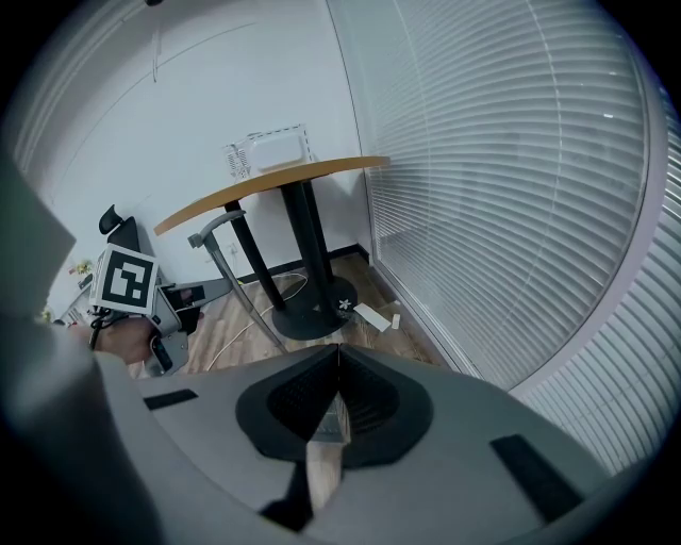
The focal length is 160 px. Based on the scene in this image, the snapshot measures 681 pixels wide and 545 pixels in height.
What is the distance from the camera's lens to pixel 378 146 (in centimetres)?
64.1

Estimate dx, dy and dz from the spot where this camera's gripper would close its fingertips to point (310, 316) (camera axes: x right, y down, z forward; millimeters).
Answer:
(-192, 220, 825)

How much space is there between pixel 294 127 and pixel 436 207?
74.7cm

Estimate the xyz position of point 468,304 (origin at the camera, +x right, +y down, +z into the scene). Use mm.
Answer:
(411, 112, 445)

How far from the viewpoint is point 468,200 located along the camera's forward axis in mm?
341

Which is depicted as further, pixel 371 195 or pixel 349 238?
pixel 349 238

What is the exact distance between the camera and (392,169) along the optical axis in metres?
0.622

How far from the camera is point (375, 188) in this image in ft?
2.772

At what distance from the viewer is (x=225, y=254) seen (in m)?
1.188

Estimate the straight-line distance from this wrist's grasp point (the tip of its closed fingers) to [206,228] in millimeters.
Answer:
243

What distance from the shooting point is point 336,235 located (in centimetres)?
135.1

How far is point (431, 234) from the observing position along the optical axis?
1.769 ft

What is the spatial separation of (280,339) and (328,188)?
1.067 meters

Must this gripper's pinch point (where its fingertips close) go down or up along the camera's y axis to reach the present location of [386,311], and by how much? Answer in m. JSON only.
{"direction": "down", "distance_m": 0.177}

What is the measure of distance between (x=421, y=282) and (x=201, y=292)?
0.761m

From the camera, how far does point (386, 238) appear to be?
3.009 feet

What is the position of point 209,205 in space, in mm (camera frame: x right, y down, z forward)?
(-234, -113, 221)

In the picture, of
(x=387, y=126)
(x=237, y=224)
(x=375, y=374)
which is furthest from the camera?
(x=237, y=224)

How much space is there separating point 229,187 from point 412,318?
91.1cm

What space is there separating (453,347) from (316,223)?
941 millimetres

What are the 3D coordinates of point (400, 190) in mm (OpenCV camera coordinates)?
(244, -347, 625)

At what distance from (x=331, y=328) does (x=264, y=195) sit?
1.027 m

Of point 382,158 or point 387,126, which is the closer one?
point 382,158

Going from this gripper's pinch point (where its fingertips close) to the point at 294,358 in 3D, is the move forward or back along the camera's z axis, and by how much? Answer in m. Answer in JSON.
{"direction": "back", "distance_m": 0.022}

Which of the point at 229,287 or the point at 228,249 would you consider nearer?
the point at 229,287

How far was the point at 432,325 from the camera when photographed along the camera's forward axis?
664 millimetres

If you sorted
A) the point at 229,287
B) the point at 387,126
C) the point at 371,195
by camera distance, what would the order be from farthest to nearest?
the point at 371,195 > the point at 387,126 > the point at 229,287
